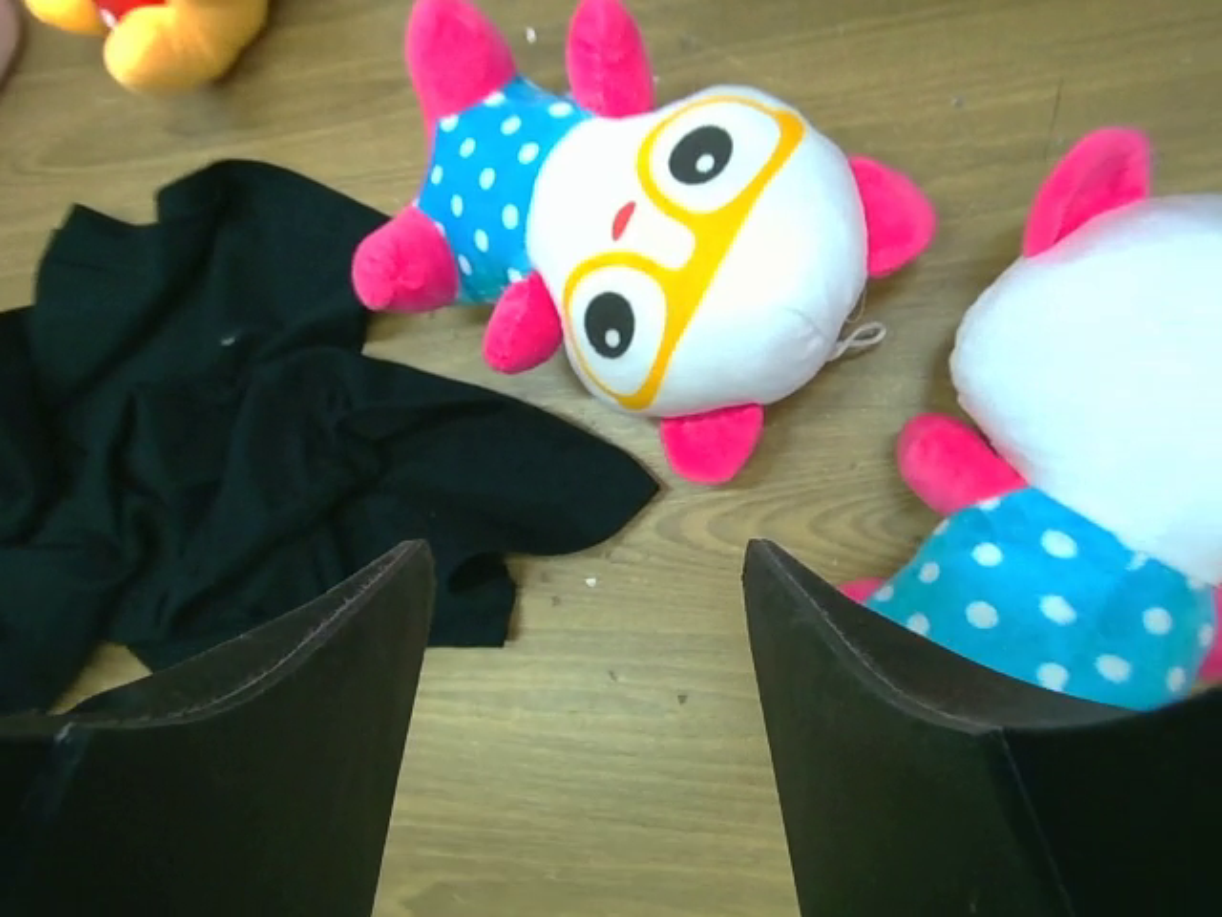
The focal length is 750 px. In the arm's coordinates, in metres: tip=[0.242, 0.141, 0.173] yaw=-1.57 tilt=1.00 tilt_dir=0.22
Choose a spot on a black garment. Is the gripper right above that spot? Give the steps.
Black garment: pixel (210, 459)
Where the gripper would land: (729, 544)
Error right in the image ≈ -0.230 m
Error up in the image ≈ 0.039 m
Image right, in the arm's axes = (cos(yaw), sin(yaw)) = (cos(-1.57), sin(-1.57)) = (0.001, -1.000)
Image up, in the arm's axes = (-sin(yaw), cos(yaw)) = (1.000, 0.001)
Move = error right × image right + error up × image up = -0.230 × (0.001, -1.000) + 0.039 × (1.000, 0.001) = (0.039, 0.230) m
New position = tip + move = (0.242, 0.141) + (0.039, 0.230) = (0.281, 0.371) m
Distance to move = √(0.039² + 0.230²) = 0.233 m
Lined up (within 0.02 m)? 0.233 ≥ 0.02, so no
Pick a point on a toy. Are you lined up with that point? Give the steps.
Toy: pixel (694, 243)
Where the gripper would land: (729, 544)
Error right in the image ≈ 0.006 m, ignoring height (the point only appears left of the landing spot because of the viewpoint)
Error up in the image ≈ 0.093 m
Image right, in the arm's axes = (cos(yaw), sin(yaw)) = (cos(-1.57), sin(-1.57)) = (0.001, -1.000)
Image up, in the arm's axes = (-sin(yaw), cos(yaw)) = (1.000, 0.001)
Move = error right × image right + error up × image up = 0.006 × (0.001, -1.000) + 0.093 × (1.000, 0.001) = (0.093, -0.006) m
New position = tip + move = (0.242, 0.141) + (0.093, -0.006) = (0.335, 0.135) m
Distance to move = √(0.093² + (-0.006)²) = 0.093 m
Lined up (within 0.02 m)? 0.093 ≥ 0.02, so no
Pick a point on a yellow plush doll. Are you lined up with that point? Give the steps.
Yellow plush doll: pixel (167, 46)
Where the gripper would land: (729, 544)
Error right in the image ≈ -0.240 m
Error up in the image ≈ 0.226 m
Image right, in the arm's axes = (cos(yaw), sin(yaw)) = (cos(-1.57), sin(-1.57)) = (0.001, -1.000)
Image up, in the arm's axes = (-sin(yaw), cos(yaw)) = (1.000, 0.001)
Move = error right × image right + error up × image up = -0.240 × (0.001, -1.000) + 0.226 × (1.000, 0.001) = (0.226, 0.240) m
New position = tip + move = (0.242, 0.141) + (0.226, 0.240) = (0.468, 0.381) m
Distance to move = √(0.226² + 0.240²) = 0.330 m
Lined up (within 0.02 m)? 0.330 ≥ 0.02, so no
